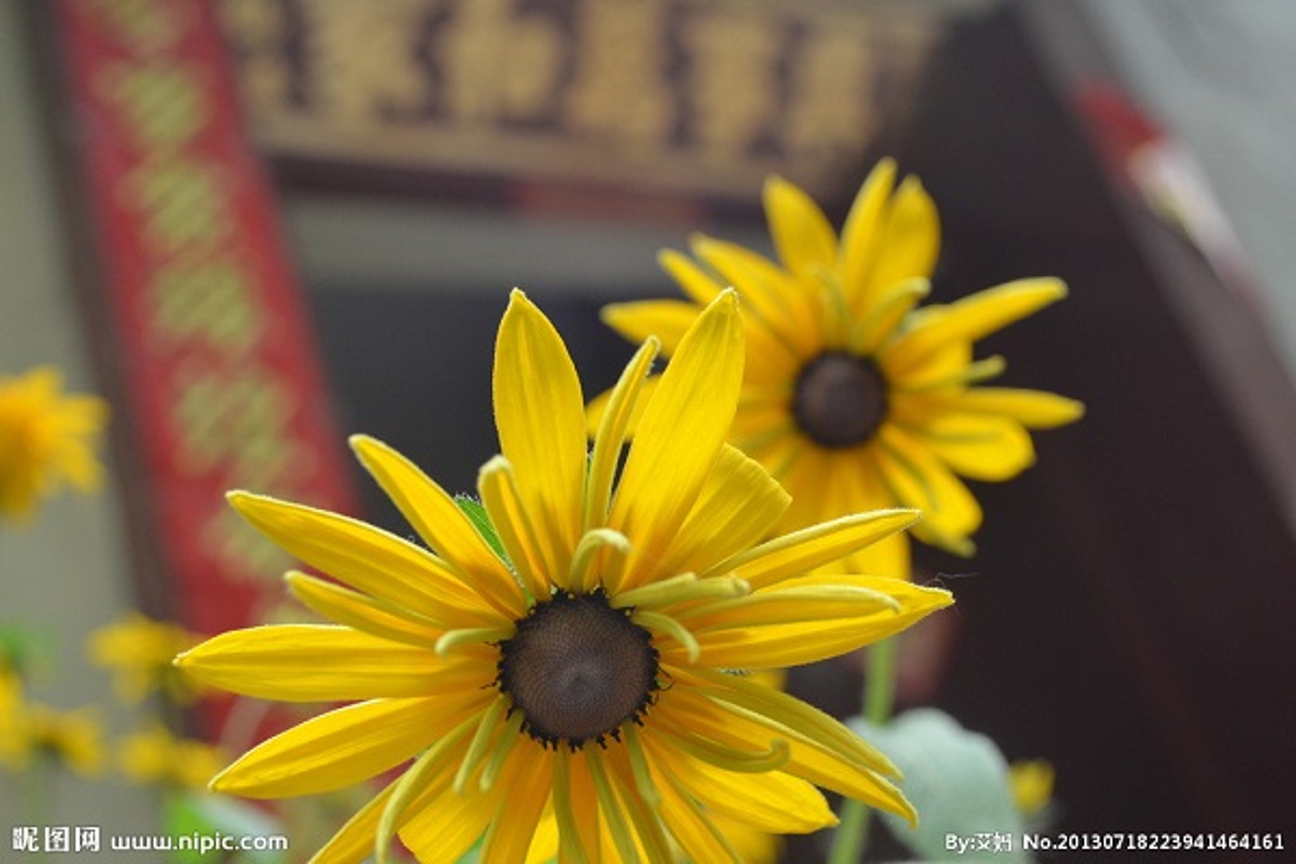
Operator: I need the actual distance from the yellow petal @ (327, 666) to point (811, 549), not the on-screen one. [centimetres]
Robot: roughly 5.8 cm
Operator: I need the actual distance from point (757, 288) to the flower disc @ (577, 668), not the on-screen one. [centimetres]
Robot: roughly 8.7 cm
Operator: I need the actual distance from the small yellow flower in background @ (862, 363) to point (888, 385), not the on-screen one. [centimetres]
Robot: roughly 0.5 cm
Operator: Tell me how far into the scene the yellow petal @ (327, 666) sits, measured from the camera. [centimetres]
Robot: Around 23.4 cm.
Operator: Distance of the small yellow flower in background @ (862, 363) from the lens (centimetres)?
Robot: Somewhere near 31.2 cm.
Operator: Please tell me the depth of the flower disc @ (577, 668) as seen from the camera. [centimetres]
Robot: The flower disc @ (577, 668) sits about 24.5 cm away.
